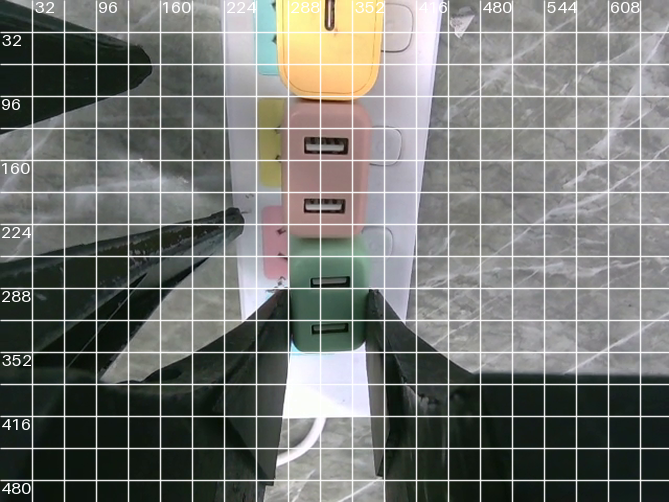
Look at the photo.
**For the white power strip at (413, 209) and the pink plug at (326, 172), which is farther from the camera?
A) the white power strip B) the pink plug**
A

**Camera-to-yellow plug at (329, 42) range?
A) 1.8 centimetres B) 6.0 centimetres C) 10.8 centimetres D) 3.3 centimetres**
C

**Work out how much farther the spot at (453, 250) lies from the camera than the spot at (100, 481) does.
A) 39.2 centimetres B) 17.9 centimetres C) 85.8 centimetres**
B

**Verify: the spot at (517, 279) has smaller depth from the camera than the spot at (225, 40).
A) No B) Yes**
A

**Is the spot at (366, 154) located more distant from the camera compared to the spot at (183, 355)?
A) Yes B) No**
B

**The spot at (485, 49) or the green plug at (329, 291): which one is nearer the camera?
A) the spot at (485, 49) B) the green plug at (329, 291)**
B

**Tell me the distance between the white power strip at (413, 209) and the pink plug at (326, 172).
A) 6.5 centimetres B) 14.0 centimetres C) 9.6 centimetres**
A

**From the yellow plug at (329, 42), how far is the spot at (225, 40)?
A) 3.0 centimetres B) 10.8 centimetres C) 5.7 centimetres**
C

